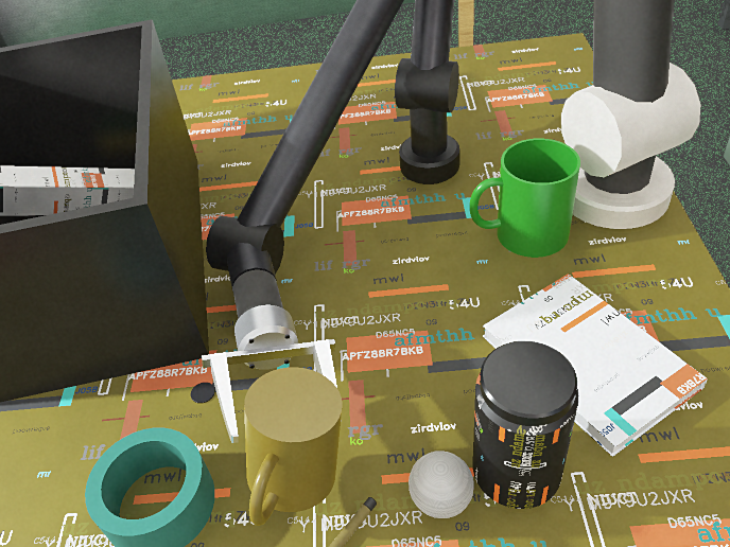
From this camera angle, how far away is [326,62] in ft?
2.560

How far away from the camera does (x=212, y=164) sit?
102.1 centimetres

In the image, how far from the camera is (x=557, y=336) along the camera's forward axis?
72.0 centimetres

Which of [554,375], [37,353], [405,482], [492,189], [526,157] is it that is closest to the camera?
[554,375]

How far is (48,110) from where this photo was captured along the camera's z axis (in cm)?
91.7

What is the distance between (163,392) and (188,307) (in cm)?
10.2

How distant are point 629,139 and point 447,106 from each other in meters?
0.217

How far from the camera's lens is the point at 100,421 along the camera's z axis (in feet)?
2.357

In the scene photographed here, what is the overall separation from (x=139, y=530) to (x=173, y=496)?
7.3cm

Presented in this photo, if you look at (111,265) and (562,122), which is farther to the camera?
(562,122)

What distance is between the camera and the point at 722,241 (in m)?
2.035

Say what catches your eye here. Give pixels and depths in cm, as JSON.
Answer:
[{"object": "mug", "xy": [291, 441], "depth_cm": 52.7}, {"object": "ball", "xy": [440, 484], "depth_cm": 57.9}, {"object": "book", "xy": [603, 360], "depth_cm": 69.4}, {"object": "coin", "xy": [203, 392], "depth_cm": 73.0}]

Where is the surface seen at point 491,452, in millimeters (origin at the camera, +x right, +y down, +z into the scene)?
(102, 144, 564)

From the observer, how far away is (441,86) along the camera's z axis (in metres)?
0.841

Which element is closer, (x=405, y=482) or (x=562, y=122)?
(x=405, y=482)

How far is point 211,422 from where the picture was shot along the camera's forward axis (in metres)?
0.705

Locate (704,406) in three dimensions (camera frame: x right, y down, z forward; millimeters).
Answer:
(322, 126, 669)

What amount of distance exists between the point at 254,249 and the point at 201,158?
13.56 inches
